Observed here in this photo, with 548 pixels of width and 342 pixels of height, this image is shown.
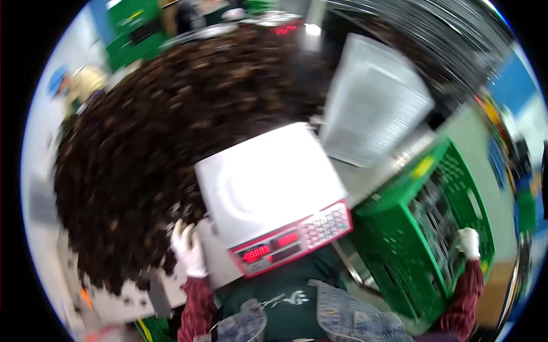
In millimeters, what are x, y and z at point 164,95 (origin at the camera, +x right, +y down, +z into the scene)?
(-357, -240, 359)

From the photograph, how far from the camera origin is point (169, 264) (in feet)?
1.26

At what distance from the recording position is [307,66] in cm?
54.8

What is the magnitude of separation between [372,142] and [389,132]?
63mm

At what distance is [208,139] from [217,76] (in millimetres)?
189

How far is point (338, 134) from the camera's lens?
487 mm

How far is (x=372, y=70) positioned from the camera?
27.2 cm

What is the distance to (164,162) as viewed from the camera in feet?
1.42

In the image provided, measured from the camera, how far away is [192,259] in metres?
0.37

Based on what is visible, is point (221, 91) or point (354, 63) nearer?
point (354, 63)

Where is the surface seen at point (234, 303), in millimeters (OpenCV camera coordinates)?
(-157, 354, 393)

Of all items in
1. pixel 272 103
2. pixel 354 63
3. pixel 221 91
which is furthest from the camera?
pixel 272 103

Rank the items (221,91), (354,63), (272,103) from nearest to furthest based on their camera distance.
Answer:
(354,63), (221,91), (272,103)

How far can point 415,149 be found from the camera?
600 mm

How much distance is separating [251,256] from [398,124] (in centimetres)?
46.2

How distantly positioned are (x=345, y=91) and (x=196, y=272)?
1.972 feet

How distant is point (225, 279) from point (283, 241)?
0.712 ft

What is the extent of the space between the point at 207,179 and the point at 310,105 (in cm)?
42.2

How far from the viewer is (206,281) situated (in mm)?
380

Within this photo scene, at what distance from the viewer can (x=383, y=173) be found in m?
0.58

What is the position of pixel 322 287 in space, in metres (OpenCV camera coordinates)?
(0.058, 0.192, 0.268)
